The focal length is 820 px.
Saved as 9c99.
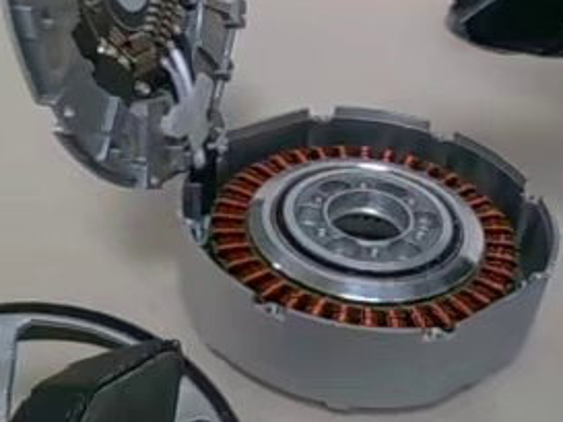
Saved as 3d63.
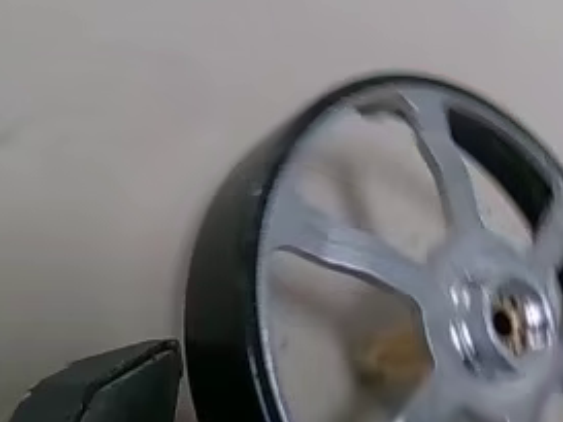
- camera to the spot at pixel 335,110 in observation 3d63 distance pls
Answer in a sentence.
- The distance from the camera to the spot at pixel 335,110 in observation 3d63 is 124 mm.
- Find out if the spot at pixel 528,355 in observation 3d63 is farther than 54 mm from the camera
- Yes.
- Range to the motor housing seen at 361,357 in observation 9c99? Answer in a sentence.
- The distance between the camera and the motor housing seen at 361,357 in observation 9c99 comes out to 166 mm.
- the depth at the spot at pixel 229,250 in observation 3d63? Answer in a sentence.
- The camera sees the spot at pixel 229,250 in observation 3d63 at a depth of 110 mm.
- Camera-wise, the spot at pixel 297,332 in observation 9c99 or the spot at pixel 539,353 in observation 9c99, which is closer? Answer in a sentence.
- Looking at the spot at pixel 297,332 in observation 9c99 and the spot at pixel 539,353 in observation 9c99, the camera sits closer to the spot at pixel 297,332 in observation 9c99.
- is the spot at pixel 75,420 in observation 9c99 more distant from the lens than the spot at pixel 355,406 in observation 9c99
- No.
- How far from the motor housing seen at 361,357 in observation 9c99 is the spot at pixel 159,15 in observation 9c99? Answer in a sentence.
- The segment joining the spot at pixel 159,15 in observation 9c99 and the motor housing seen at 361,357 in observation 9c99 has a length of 84 mm.
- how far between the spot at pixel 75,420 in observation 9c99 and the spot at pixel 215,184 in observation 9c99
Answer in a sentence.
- The spot at pixel 75,420 in observation 9c99 and the spot at pixel 215,184 in observation 9c99 are 128 mm apart.
